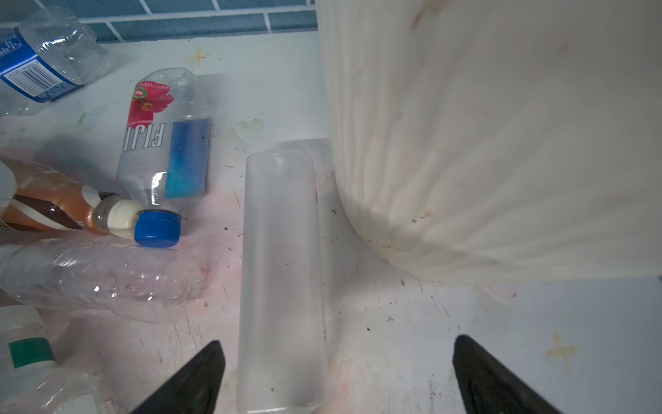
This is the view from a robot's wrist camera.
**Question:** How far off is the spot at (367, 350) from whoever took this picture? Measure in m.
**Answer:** 0.196 meters

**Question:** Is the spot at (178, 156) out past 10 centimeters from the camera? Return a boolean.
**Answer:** true

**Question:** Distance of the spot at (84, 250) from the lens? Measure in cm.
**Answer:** 19.0 centimeters

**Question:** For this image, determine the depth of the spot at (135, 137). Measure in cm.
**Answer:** 20.2 centimeters

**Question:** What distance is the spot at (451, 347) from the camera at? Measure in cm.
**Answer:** 19.7 centimeters

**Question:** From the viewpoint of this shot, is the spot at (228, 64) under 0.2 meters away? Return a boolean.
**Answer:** false

